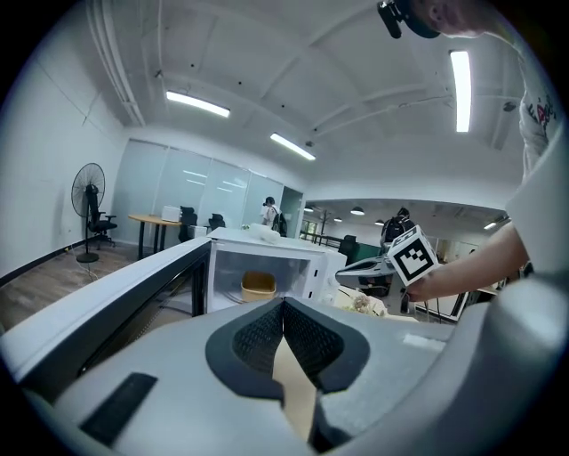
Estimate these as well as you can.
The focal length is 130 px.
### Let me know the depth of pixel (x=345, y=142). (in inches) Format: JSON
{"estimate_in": 130}

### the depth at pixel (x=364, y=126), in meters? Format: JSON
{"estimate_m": 2.54}

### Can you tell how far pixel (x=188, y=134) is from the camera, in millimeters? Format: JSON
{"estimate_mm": 2554}

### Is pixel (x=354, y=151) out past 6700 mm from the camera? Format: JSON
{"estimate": false}

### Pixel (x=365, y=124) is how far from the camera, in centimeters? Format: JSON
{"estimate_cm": 247}

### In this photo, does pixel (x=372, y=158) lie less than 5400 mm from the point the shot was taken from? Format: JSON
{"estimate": true}

